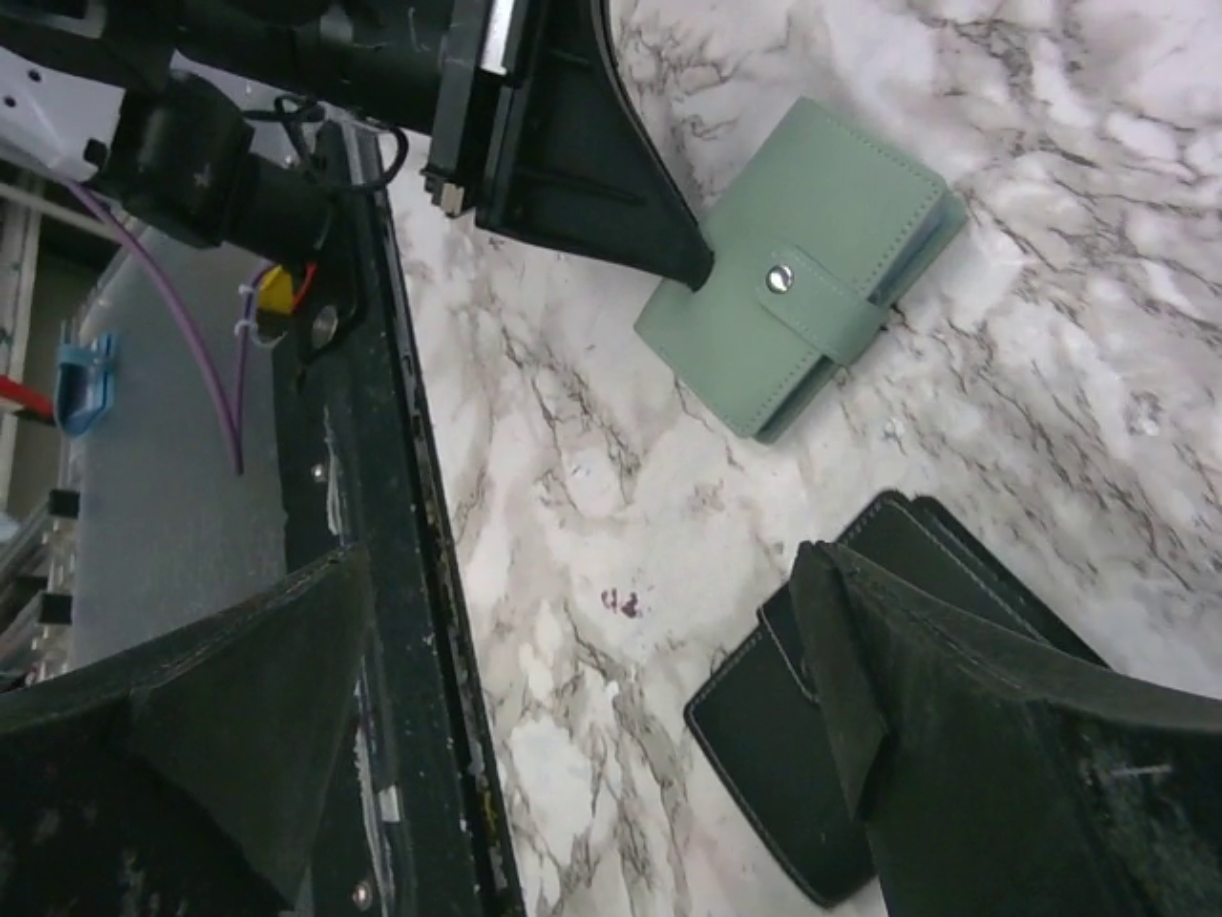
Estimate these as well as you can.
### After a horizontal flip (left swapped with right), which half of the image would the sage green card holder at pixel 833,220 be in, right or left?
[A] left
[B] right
[A]

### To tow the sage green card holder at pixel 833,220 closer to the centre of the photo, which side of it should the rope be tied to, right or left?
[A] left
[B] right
[A]

